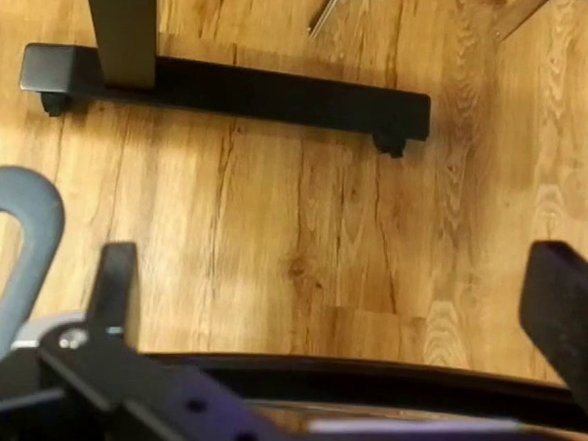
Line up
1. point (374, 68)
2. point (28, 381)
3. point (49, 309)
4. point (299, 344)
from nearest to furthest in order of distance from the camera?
point (28, 381)
point (49, 309)
point (299, 344)
point (374, 68)

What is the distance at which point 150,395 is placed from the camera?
3.64 inches

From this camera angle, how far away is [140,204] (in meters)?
1.166

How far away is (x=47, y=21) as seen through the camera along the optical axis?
1182 mm

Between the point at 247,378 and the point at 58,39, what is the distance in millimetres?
995

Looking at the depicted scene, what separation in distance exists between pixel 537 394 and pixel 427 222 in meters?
0.896

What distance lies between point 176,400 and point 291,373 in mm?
266

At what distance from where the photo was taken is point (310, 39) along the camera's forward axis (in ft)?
4.163

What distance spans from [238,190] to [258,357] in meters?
0.856

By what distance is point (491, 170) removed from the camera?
4.260ft

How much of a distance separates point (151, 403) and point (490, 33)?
4.430 ft

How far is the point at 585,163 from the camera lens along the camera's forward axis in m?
1.337

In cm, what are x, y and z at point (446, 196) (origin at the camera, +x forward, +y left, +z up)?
(127.5, -25.7, 4.2)

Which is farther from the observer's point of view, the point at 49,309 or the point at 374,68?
the point at 374,68

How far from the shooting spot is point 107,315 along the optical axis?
0.122 meters

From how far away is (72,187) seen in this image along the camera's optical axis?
1148 millimetres

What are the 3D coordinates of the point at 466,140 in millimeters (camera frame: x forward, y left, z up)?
(1298, -297, 142)

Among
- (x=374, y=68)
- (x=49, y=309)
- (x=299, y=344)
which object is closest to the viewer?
(x=49, y=309)

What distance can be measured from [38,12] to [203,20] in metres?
0.286

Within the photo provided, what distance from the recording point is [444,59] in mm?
1312

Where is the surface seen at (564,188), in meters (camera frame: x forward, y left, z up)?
(1.321, -0.466, 0.057)

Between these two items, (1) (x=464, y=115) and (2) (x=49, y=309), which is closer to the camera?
(2) (x=49, y=309)
